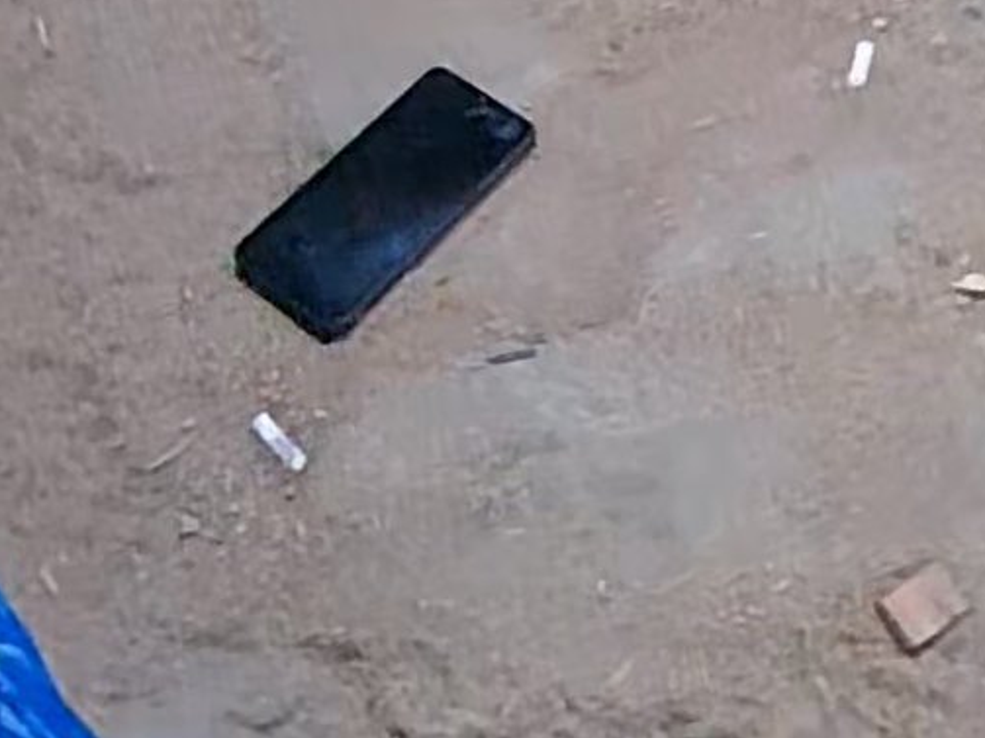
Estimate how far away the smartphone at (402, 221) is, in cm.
74.6
